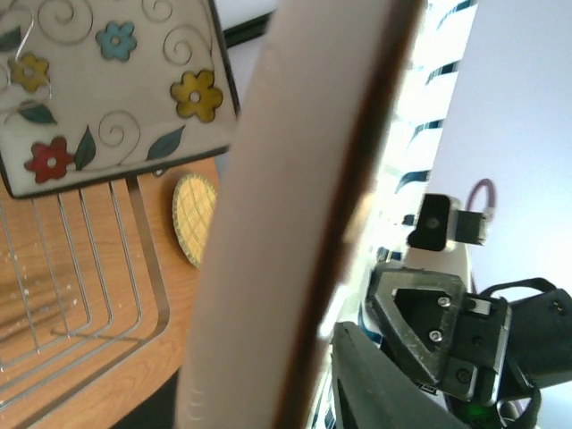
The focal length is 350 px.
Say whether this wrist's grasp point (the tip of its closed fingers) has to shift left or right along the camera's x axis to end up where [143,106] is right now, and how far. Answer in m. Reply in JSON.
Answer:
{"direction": "left", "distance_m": 0.127}

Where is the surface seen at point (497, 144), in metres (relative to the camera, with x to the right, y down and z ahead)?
(0.423, -0.141, 0.685)

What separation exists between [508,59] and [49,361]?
855 millimetres

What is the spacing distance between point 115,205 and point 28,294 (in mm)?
143

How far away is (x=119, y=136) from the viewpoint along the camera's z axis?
31.1cm

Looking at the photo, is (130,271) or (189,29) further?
(130,271)

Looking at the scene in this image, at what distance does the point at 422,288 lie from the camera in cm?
19.9

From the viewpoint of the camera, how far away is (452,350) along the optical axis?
211mm

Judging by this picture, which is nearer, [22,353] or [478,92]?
[22,353]

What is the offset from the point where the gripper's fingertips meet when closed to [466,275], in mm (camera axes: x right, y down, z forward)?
(123, 6, 141)

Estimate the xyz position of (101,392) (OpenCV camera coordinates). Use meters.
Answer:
(-0.199, 0.194, 0.379)

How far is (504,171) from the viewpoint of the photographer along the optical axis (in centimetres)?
68.7

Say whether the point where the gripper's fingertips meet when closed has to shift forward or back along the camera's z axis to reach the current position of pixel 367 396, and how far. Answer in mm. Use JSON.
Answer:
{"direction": "back", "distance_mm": 37}

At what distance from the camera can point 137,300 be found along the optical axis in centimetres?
43.8

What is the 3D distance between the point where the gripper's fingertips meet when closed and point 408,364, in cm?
13.0

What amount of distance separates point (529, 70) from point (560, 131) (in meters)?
0.131

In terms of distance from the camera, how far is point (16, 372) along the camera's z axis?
0.998ft

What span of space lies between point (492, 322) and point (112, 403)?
395 mm

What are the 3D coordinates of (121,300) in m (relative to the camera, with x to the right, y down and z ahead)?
(-0.202, 0.107, 0.436)

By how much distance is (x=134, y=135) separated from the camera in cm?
31.2

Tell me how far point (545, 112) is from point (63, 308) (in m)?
0.838

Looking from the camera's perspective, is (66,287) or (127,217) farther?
(127,217)

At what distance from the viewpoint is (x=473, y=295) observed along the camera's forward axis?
0.223 m

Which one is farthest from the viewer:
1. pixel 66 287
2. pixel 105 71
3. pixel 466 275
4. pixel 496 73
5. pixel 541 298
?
pixel 496 73

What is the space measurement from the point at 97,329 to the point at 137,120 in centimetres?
24.2

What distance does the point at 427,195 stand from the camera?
0.830 feet

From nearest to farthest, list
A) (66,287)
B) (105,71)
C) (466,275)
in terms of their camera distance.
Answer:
(466,275) → (105,71) → (66,287)
